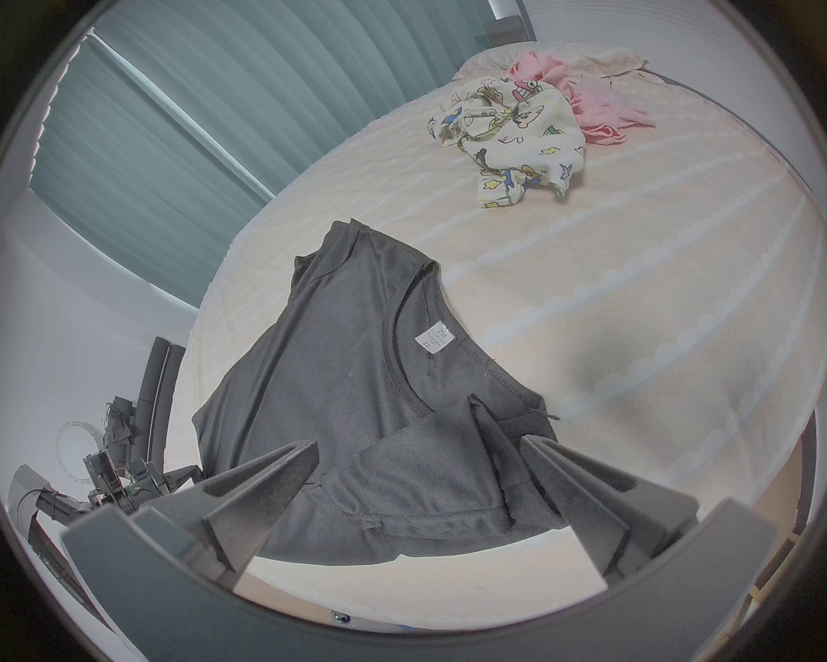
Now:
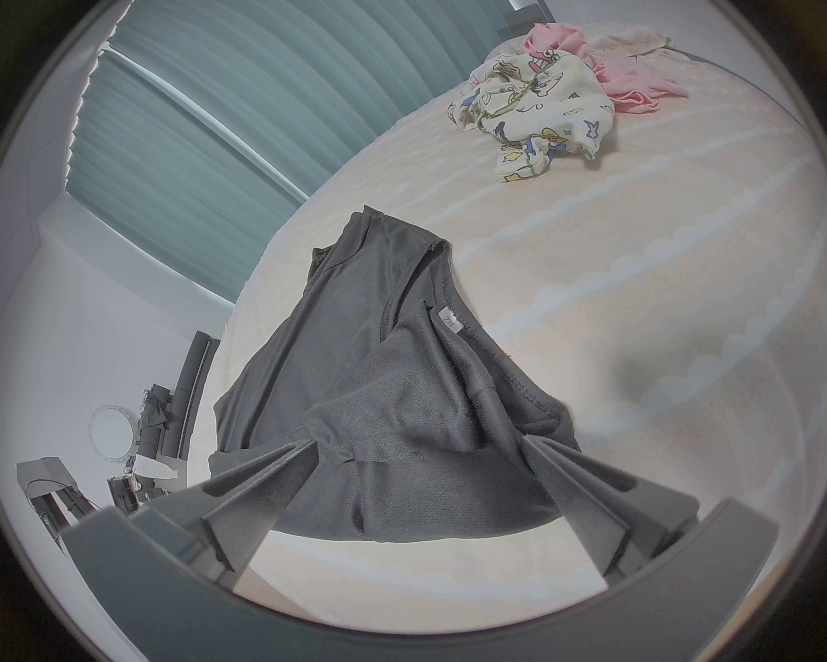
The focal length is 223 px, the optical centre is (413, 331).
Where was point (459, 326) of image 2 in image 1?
[451, 337]
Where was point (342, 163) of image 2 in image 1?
[310, 161]
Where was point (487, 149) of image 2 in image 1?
[467, 170]
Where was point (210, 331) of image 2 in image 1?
[170, 336]
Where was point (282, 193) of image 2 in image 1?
[247, 191]
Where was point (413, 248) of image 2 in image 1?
[404, 266]
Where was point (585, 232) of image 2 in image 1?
[552, 262]
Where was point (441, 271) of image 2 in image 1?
[432, 289]
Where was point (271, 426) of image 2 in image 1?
[267, 436]
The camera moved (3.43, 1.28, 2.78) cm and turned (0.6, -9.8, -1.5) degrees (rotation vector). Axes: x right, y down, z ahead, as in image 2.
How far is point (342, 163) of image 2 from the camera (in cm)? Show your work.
Match in image 1: (310, 161)
Lens distortion: too large to triangulate
Depth by eye ≈ 119.9 cm
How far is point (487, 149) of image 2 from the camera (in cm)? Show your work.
Match in image 1: (467, 170)
Lens distortion: too large to triangulate
Depth by eye ≈ 24.6 cm
